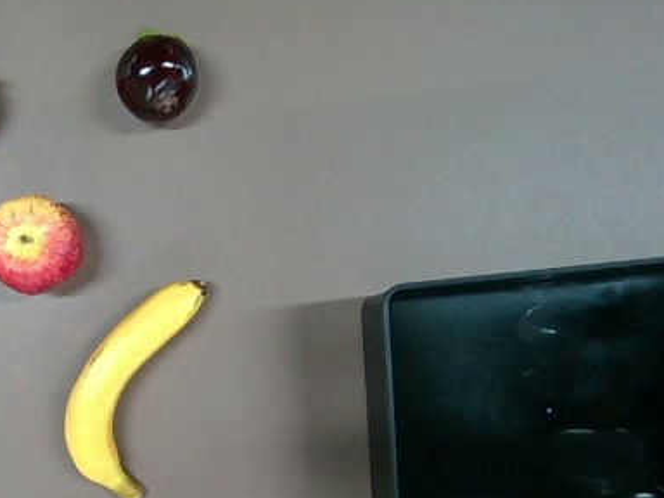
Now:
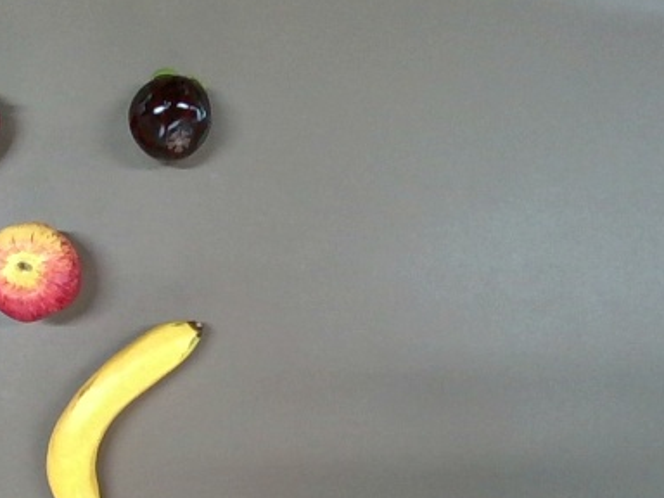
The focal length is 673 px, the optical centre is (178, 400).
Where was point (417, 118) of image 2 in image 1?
[404, 56]
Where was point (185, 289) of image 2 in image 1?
[186, 249]
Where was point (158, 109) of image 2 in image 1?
[143, 71]
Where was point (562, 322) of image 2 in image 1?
[565, 250]
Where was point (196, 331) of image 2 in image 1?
[200, 289]
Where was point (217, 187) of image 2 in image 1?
[209, 145]
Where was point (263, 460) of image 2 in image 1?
[277, 412]
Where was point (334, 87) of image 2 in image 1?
[318, 32]
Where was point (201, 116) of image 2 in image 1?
[187, 74]
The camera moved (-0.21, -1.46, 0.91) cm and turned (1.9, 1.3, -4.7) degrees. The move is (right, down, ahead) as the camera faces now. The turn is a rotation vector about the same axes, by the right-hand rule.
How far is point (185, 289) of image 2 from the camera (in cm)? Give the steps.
Same point in image 1: (186, 249)
Lens distortion: small
Corrected for the turn = (186, 249) rotated by (-1.9, -1.3, 4.7) degrees = (182, 273)
Parallax in y = 273 - 289 = -16 px
Pixels from centre = 273 - 400 = -127 px
Depth = (focal length × move down - pixels from centre × move ahead) / parallax = (673 × (-1.46) - (-127) × 0.91) / (-16) = (-982.58 - (-115.57)) / (-16) = -867.01 / (-16) = 54.2 cm
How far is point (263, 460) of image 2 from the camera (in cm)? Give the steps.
Same point in image 1: (277, 412)
Lens distortion: small
Corrected for the turn = (277, 412) rotated by (-1.9, -1.3, 4.7) degrees = (259, 442)
Parallax in y = 442 - 460 = -18 px
Pixels from centre = 442 - 400 = 42 px
Depth = (focal length × move down - pixels from centre × move ahead) / parallax = (673 × (-1.46) - 42 × 0.91) / (-18) = (-982.58 - 38.22) / (-18) = -1020.8 / (-18) = 56.7 cm
